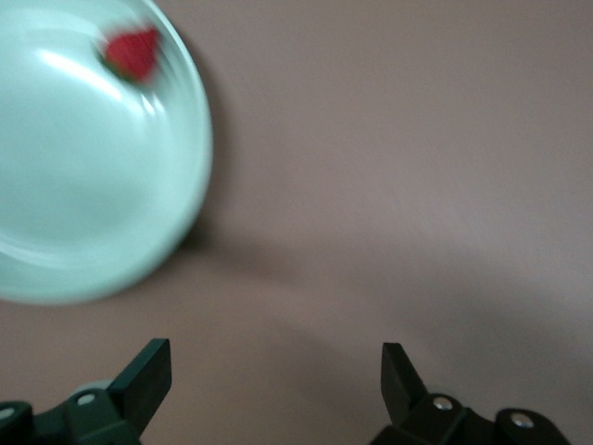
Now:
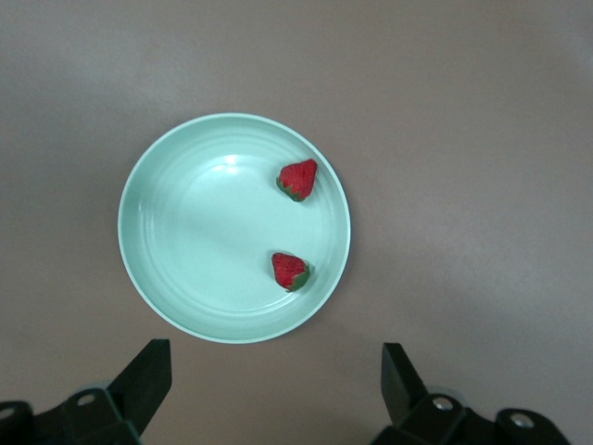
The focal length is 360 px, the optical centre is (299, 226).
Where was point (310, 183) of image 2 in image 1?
[148, 60]
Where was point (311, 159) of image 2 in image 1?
[151, 25]
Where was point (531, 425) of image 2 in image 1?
on the gripper
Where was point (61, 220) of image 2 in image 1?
out of view
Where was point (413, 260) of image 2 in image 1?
[316, 190]
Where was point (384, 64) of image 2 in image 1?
out of view
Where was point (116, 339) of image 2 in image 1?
out of view
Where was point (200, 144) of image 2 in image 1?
out of view
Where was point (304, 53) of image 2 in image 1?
out of view
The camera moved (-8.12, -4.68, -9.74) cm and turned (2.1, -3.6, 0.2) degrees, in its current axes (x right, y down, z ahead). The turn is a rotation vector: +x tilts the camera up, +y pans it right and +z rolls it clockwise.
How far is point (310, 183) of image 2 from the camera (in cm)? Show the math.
In image 1: (148, 60)
Lens distortion: small
Corrected for the turn = (148, 60) rotated by (-2.1, 3.6, -0.2) degrees = (176, 80)
Shift in x = 176 - 310 = -134 px
Pixels from centre = 176 - 299 = -123 px
Depth = (focal length × move right - pixels from centre × move ahead) / shift = (360 × (-8.12) - (-123) × (-9.74)) / (-134) = (-2923.2 - 1198.02) / (-134) = -4121.22 / (-134) = 30.8 cm
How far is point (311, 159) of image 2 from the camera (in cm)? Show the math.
In image 1: (151, 25)
Lens distortion: small
Corrected for the turn = (151, 25) rotated by (-2.1, 3.6, -0.2) degrees = (179, 47)
Shift in x = 179 - 311 = -132 px
Pixels from centre = 179 - 299 = -120 px
Depth = (focal length × move right - pixels from centre × move ahead) / shift = (360 × (-8.12) - (-120) × (-9.74)) / (-132) = (-2923.2 - 1168.8) / (-132) = -4092 / (-132) = 31.0 cm
